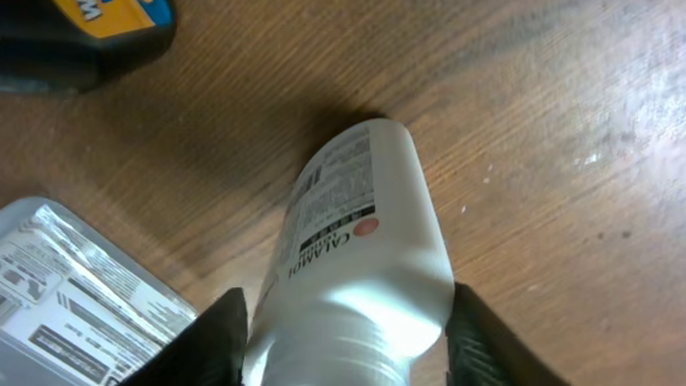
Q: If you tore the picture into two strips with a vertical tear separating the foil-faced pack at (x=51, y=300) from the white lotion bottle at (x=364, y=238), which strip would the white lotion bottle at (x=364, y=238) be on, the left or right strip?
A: Right
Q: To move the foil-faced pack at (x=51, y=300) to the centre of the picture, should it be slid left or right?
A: Right
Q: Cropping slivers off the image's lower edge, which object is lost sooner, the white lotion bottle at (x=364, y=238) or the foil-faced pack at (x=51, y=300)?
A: The foil-faced pack
